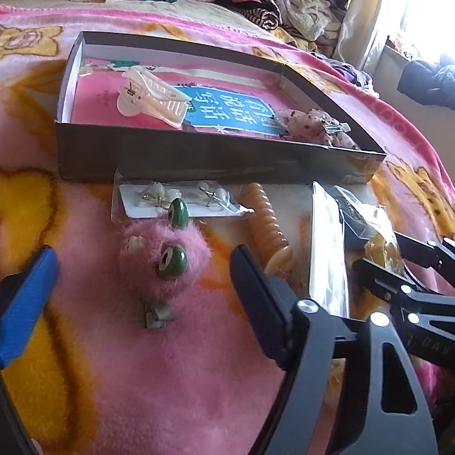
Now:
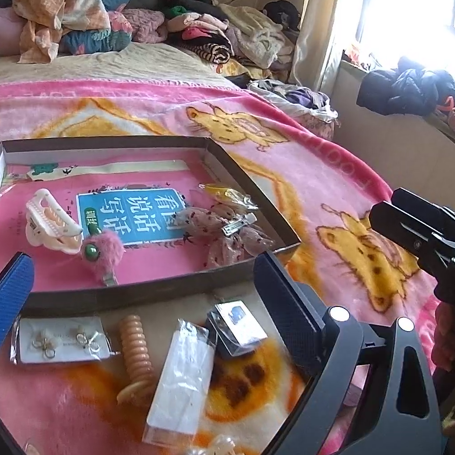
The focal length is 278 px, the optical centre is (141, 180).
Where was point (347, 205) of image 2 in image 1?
[403, 156]
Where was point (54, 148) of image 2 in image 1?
[136, 46]
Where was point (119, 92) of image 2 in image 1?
[184, 26]
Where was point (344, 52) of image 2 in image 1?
[389, 38]
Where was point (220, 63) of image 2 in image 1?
[268, 29]
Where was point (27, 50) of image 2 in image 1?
out of view
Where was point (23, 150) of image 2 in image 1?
[102, 44]
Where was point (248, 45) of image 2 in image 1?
[296, 16]
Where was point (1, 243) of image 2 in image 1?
[86, 112]
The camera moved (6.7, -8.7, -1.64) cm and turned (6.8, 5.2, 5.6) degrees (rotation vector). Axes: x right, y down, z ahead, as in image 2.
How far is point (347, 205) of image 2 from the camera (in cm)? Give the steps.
Match in image 1: (403, 156)
Lens distortion: too large to triangulate
Depth by eye ~ 37.4 cm
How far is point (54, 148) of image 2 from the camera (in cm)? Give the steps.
Match in image 1: (136, 46)
Lens distortion: too large to triangulate
Depth by eye ~ 35.7 cm
